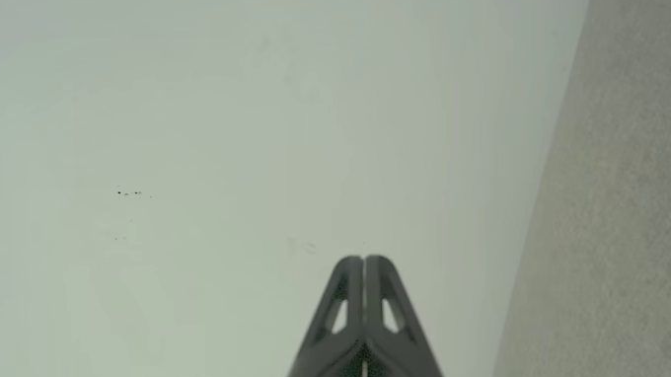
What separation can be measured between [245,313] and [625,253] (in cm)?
63.3

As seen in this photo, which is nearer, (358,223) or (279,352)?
(358,223)

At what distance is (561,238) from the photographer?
331mm

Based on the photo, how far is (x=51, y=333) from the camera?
823 millimetres

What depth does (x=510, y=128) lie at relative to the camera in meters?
0.58

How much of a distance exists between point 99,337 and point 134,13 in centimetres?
54.3

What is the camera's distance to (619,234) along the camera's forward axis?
0.817ft

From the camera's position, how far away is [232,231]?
69.9cm

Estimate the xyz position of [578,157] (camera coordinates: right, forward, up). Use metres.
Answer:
(0.159, 0.310, 0.021)

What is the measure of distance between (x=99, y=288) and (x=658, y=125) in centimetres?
77.9

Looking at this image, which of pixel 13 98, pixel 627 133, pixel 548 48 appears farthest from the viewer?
pixel 13 98

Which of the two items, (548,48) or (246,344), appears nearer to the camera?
(548,48)

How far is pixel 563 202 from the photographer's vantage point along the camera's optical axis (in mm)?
332

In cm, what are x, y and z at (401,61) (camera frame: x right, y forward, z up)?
(7.5, 56.0, 14.3)

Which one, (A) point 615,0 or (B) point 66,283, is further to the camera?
(B) point 66,283

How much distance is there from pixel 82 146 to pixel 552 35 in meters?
0.59

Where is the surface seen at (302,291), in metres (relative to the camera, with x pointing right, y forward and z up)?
(-0.051, 0.742, -0.160)

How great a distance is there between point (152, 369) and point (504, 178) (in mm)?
682

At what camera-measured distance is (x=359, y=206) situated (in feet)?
2.17

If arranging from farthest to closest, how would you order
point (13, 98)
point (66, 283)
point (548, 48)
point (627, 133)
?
point (66, 283), point (13, 98), point (548, 48), point (627, 133)

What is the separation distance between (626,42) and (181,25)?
1.516 ft

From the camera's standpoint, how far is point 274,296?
753 mm

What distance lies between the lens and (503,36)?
0.53 m
